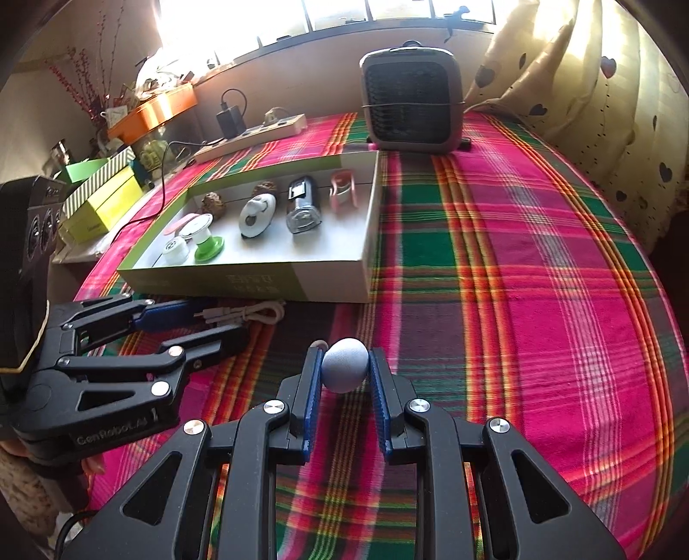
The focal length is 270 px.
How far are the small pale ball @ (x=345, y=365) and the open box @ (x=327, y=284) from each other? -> 5.3 cm
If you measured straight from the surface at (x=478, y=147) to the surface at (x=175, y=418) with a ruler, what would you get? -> 39.2 cm
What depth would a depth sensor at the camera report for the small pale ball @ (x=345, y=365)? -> 10.8 cm
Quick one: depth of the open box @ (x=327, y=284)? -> 14.7 cm
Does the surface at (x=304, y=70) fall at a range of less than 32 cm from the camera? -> no
